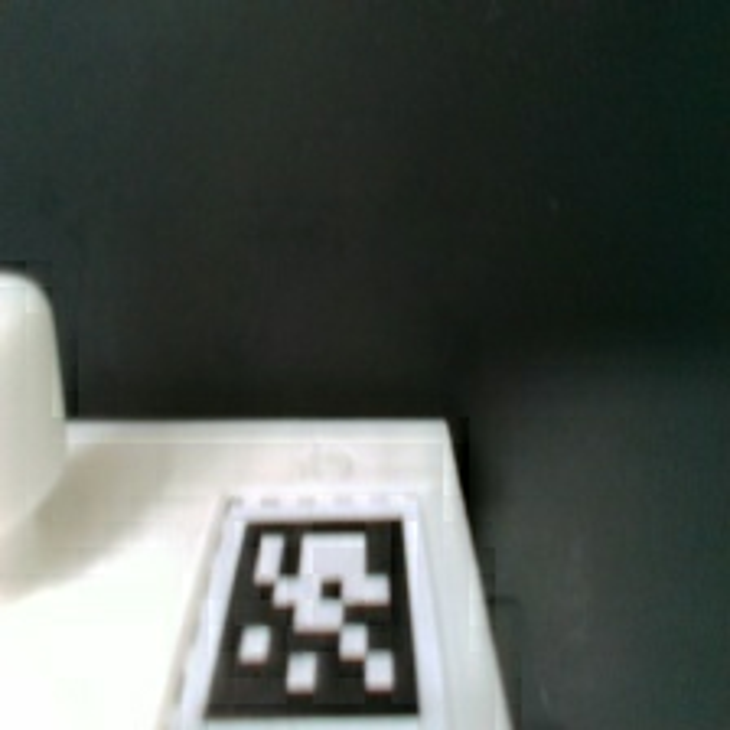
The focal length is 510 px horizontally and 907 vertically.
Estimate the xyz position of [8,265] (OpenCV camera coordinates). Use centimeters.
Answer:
(-6.0, -0.9, 8.6)

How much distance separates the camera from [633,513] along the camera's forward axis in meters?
0.094

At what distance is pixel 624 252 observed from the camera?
8.5 cm

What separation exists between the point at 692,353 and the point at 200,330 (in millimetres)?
84

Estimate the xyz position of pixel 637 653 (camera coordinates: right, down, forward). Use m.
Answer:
(0.051, 0.032, 0.099)

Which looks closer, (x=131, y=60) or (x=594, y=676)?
(x=131, y=60)

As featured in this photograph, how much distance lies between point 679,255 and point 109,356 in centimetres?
9.6

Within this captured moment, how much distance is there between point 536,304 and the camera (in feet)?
0.284

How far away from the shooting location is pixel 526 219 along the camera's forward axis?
84mm

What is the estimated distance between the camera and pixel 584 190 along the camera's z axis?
0.083 meters

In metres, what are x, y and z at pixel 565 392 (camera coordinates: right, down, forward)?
(0.034, 0.003, 0.089)

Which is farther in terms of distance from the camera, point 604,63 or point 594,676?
point 594,676

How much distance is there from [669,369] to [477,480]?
0.112ft

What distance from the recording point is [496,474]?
0.092 metres

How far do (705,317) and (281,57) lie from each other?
7.4cm

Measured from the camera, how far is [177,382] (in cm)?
9.0

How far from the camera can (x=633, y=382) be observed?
0.292 ft

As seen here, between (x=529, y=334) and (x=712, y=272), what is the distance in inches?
1.19

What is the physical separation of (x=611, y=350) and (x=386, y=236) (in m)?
0.040

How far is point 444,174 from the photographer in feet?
0.271
